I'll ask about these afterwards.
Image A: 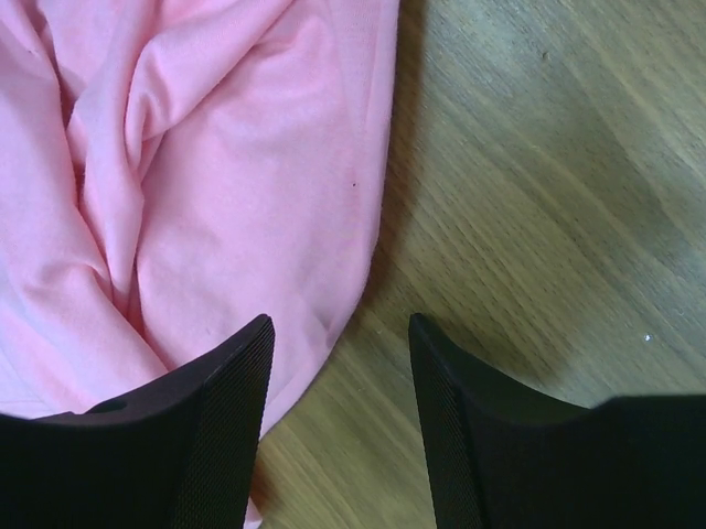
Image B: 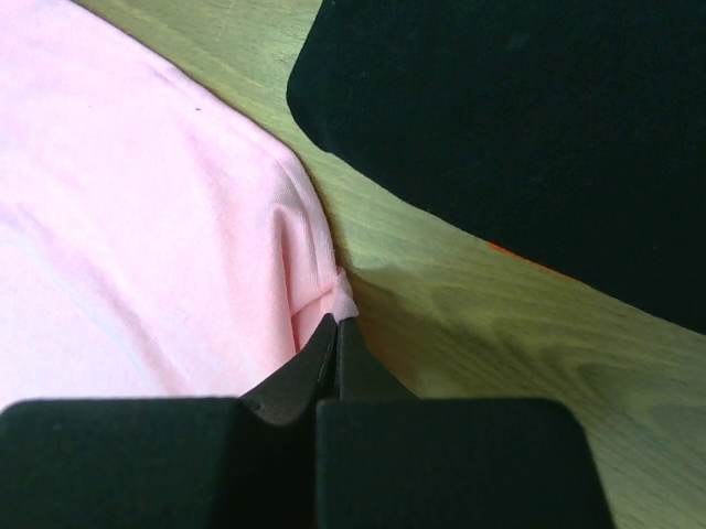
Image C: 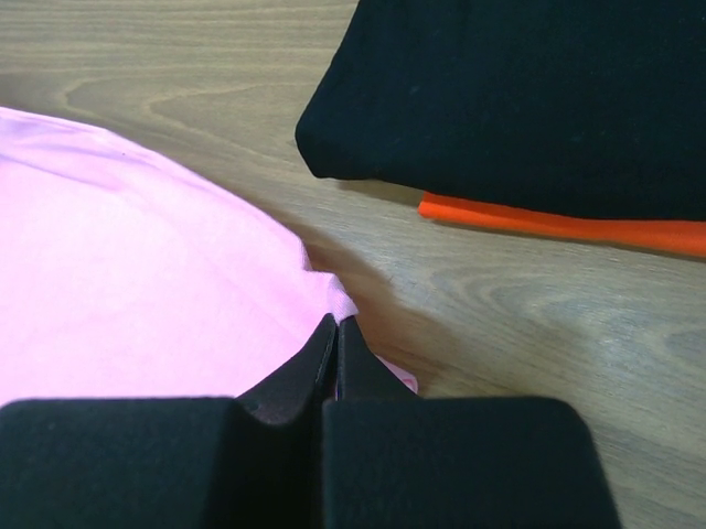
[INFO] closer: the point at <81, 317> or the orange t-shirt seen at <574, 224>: The orange t-shirt seen at <574, 224>.
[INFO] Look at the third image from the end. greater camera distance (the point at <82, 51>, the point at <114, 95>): The point at <82, 51>.
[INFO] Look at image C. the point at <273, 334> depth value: 234 millimeters.
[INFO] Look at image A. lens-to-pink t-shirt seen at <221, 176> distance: 166 millimeters.
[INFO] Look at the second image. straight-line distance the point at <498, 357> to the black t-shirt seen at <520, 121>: 82 millimeters.
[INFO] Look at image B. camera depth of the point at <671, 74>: 82 millimeters.
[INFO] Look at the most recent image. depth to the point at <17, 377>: 306 millimeters.
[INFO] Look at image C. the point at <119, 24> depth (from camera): 354 millimeters.
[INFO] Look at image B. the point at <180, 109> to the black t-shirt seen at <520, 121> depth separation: 89 millimeters.
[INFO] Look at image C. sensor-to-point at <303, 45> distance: 270 millimeters.
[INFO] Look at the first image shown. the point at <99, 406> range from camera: 78 millimeters.
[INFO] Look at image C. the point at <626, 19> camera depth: 156 millimeters.
